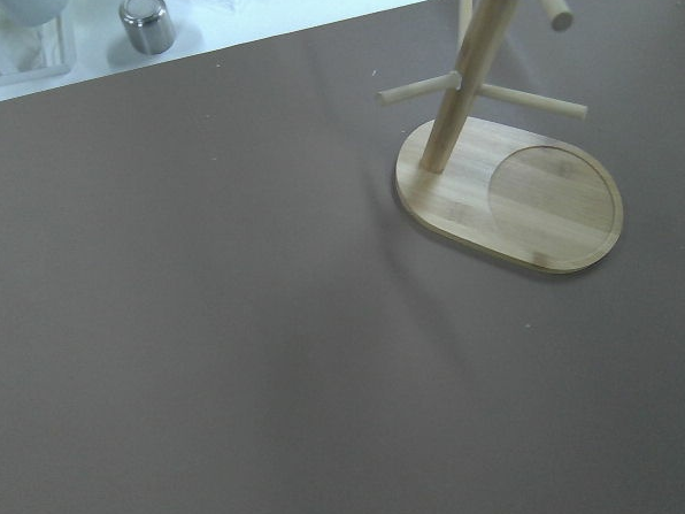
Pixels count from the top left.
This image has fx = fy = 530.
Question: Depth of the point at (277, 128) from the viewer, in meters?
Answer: 0.529 m

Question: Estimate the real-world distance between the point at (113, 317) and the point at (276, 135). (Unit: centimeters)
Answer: 22.6 cm

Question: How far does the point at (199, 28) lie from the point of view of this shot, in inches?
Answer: 27.3 in

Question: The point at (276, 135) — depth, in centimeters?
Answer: 52.6 cm

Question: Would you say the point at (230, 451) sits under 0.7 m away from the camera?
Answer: yes

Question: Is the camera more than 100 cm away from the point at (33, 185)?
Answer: no

